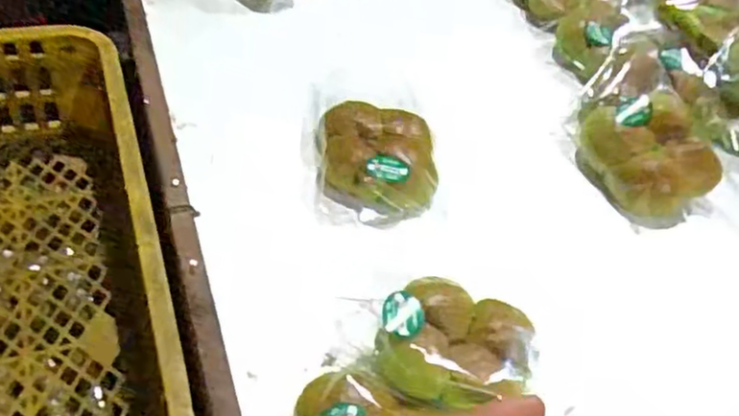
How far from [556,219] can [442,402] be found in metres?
0.255

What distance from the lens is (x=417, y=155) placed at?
24.77 inches

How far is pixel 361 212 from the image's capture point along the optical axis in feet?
1.977

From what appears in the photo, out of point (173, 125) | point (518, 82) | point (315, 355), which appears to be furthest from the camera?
point (518, 82)

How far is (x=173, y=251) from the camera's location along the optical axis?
537mm

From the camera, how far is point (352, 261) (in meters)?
0.574

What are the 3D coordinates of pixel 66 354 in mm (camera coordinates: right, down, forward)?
(-280, 135, 636)

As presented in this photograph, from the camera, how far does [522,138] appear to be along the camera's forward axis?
721mm

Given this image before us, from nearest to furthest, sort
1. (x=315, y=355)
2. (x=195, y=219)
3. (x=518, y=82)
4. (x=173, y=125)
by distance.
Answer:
1. (x=315, y=355)
2. (x=195, y=219)
3. (x=173, y=125)
4. (x=518, y=82)

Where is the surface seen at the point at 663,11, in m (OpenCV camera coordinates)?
(0.355, -0.238, 0.831)

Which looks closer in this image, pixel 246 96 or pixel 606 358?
pixel 606 358

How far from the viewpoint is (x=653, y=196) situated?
2.142 ft

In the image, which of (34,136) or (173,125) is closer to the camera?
(173,125)

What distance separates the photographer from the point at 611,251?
2.083 ft

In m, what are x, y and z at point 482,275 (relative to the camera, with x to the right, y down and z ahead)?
(0.096, 0.058, 0.586)

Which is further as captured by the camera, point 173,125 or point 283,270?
point 173,125

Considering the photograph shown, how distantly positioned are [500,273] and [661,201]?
0.617 feet

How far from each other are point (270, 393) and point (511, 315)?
18.7 cm

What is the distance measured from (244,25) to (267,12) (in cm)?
4.6

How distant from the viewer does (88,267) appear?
27.71 inches

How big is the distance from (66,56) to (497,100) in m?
0.488

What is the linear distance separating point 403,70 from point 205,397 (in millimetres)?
437

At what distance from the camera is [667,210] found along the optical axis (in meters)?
0.658
